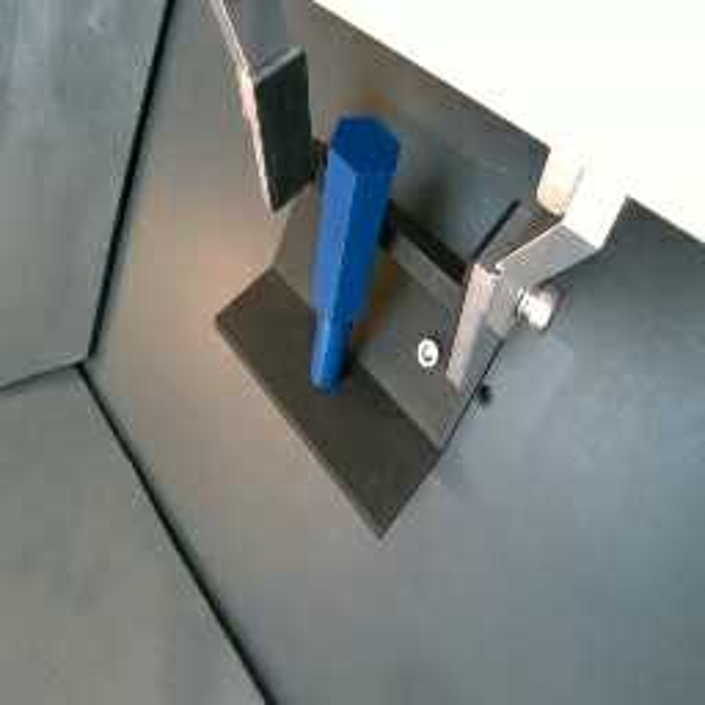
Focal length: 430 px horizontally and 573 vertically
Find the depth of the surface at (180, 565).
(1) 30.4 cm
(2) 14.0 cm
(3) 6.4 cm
(1) 30.4 cm

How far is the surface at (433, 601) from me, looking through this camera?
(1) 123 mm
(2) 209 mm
(2) 209 mm

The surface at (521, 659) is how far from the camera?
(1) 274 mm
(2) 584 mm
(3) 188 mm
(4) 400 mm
(3) 188 mm

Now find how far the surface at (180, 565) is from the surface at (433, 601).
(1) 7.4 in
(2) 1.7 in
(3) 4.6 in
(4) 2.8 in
(1) 7.4 in

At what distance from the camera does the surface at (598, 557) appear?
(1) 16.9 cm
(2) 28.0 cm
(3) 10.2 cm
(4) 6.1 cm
(1) 16.9 cm

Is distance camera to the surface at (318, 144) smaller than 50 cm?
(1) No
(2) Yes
(2) Yes

